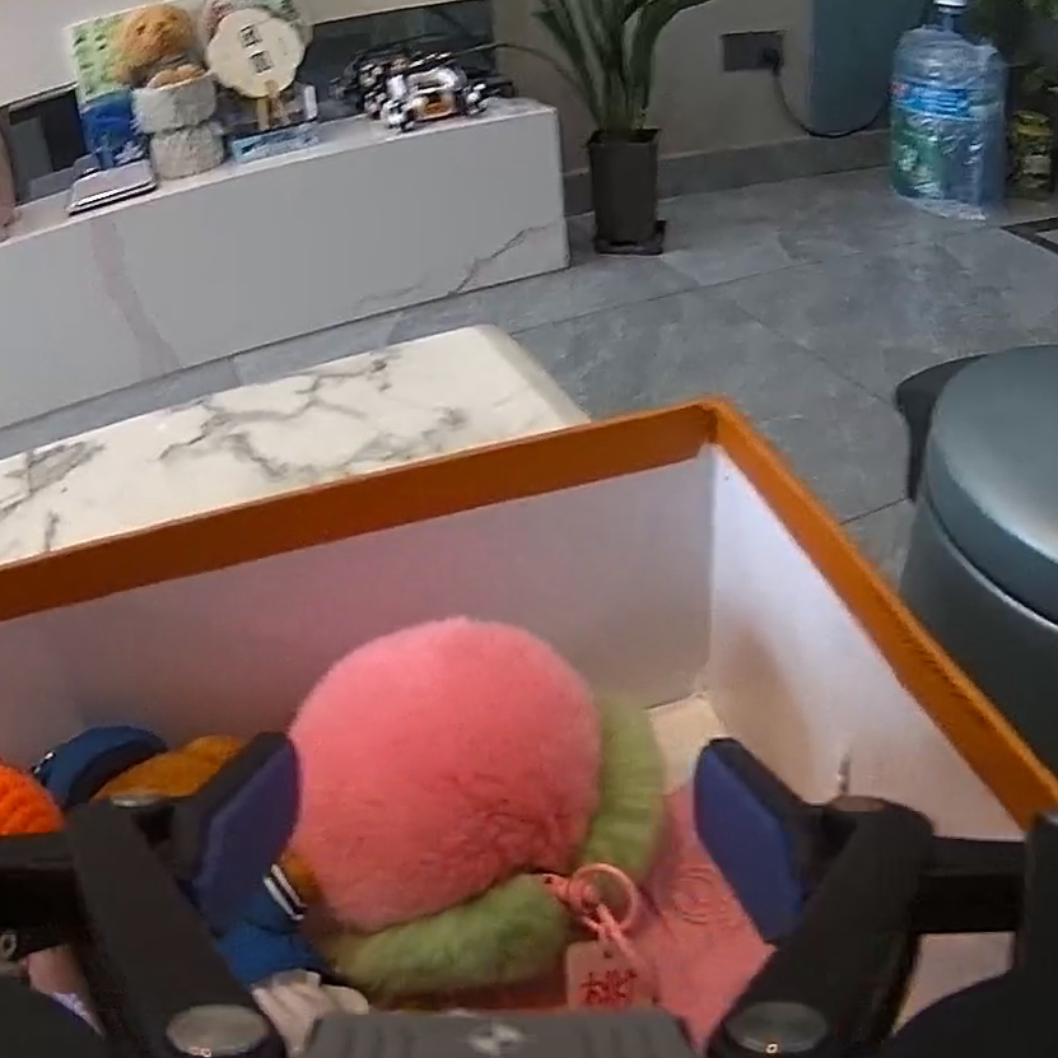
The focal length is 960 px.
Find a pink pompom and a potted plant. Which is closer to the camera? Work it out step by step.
Pink pompom: at (450, 747), depth ≈ 20.0 cm
Potted plant: at (605, 23), depth ≈ 151.1 cm
Depths: 20.0 < 151.1
Closer: pink pompom
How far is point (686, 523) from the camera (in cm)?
26.7
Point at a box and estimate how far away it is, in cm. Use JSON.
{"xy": [661, 546], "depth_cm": 26.9}
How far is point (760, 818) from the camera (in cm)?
10.6
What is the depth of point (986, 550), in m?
0.414
